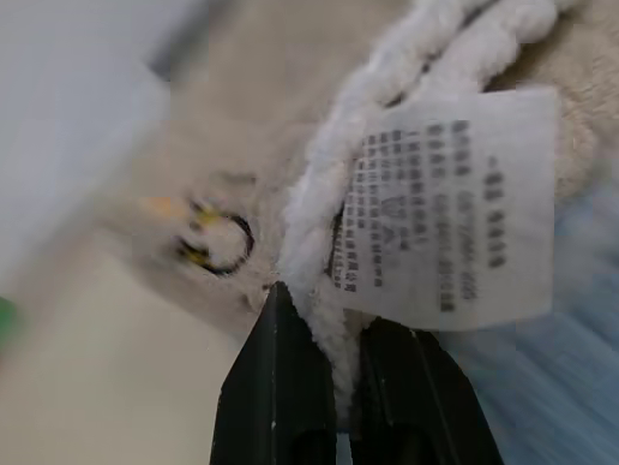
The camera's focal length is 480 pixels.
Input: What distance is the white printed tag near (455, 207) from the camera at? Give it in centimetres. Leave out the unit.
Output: 6.7
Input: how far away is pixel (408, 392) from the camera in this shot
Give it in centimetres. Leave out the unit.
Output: 6.3
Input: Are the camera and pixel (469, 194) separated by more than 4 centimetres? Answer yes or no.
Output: yes
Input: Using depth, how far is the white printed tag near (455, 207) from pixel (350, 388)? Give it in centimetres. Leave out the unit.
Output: 3.0
